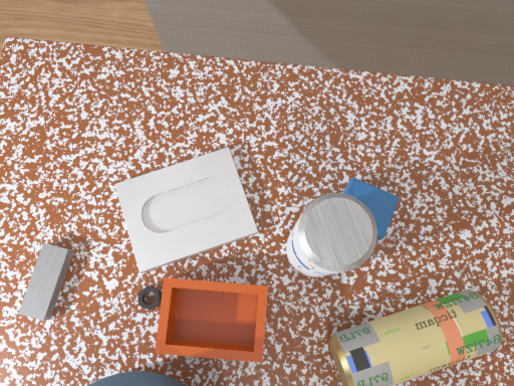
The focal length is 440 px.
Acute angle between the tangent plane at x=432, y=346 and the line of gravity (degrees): 85
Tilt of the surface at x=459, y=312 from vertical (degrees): 55
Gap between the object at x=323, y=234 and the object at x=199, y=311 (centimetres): 3.0
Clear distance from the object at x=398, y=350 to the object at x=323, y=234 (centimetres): 4.9
